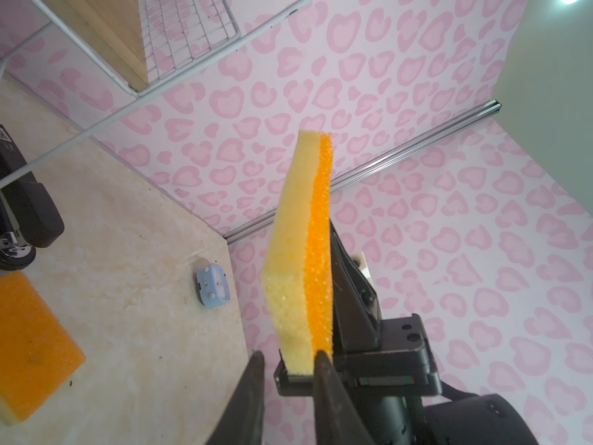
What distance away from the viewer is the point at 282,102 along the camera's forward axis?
561 millimetres

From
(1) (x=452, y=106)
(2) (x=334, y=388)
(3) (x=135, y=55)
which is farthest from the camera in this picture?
(1) (x=452, y=106)

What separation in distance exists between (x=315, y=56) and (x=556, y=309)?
29.64 inches

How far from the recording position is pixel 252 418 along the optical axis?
6.4cm

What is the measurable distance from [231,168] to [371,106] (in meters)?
0.400

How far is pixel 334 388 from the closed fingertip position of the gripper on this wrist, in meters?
0.027

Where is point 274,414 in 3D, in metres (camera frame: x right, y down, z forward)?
(-0.059, 0.469, 0.648)

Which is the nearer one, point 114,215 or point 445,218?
point 114,215

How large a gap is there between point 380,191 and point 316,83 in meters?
0.392

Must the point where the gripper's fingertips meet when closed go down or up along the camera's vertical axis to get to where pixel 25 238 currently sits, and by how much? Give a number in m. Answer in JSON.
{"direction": "up", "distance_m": 0.036}

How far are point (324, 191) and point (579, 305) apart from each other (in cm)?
79.9

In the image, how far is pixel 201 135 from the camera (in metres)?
0.552

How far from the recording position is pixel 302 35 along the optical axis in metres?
0.472

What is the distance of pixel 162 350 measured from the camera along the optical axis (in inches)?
15.99

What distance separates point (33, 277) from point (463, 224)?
34.76 inches

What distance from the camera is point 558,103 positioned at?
2.000ft

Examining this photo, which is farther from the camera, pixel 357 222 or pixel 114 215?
pixel 357 222

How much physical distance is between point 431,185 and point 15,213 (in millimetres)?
883

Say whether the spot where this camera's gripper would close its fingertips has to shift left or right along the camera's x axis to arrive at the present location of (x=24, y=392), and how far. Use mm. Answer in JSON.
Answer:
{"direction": "left", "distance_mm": 245}

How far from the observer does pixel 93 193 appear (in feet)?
1.304

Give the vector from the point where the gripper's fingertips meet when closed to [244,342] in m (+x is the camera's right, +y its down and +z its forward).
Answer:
(-0.140, 0.258, 0.585)

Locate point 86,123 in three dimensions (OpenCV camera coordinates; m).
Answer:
(-0.392, -0.173, 0.447)

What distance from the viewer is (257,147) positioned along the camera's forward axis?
63.2cm

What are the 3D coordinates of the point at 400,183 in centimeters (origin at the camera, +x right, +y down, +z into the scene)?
(32.7, -11.5, 80.3)

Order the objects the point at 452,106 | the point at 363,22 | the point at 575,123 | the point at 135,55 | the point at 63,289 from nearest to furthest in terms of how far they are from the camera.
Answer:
1. the point at 135,55
2. the point at 63,289
3. the point at 363,22
4. the point at 575,123
5. the point at 452,106

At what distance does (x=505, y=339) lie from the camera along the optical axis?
1.945 ft
